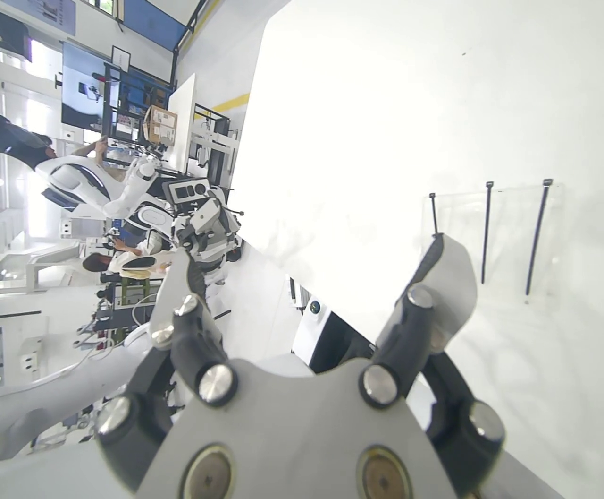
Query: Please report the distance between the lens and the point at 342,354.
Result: I'd estimate 31.6 in.
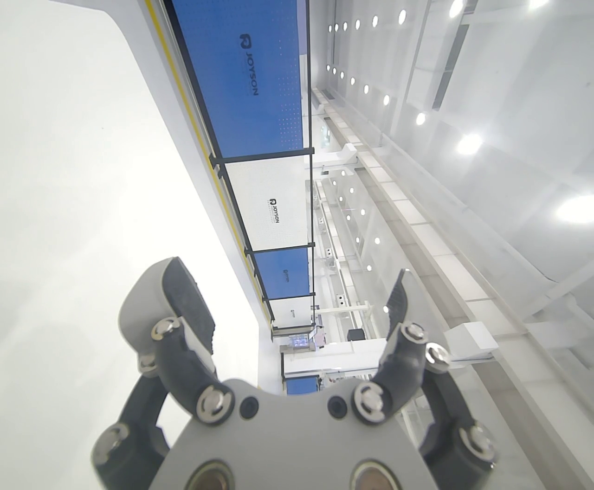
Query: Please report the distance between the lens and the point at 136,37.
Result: I'd estimate 44.6 in.
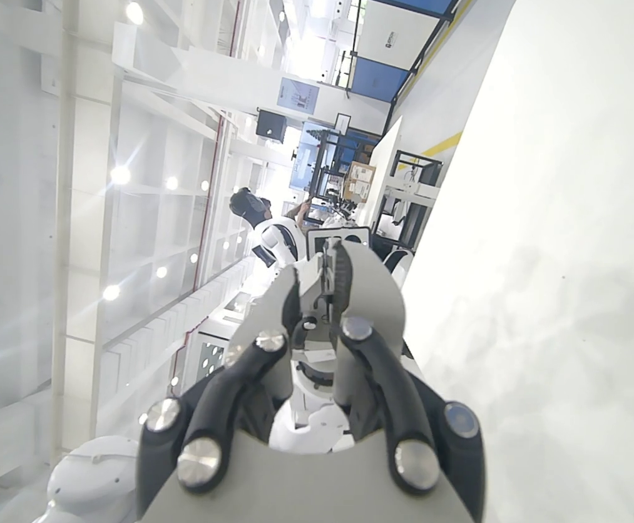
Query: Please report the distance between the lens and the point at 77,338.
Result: I'd estimate 184.8 in.
